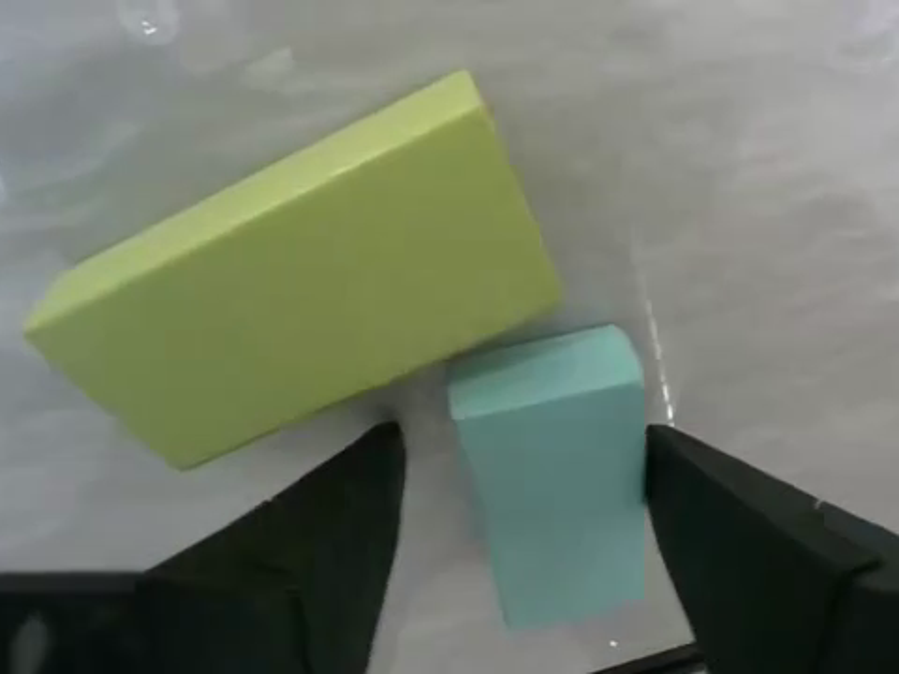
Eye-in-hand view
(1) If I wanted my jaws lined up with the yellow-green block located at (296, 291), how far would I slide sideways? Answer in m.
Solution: Left: 0.031m
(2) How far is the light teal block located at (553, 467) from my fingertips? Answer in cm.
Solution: 1.7cm
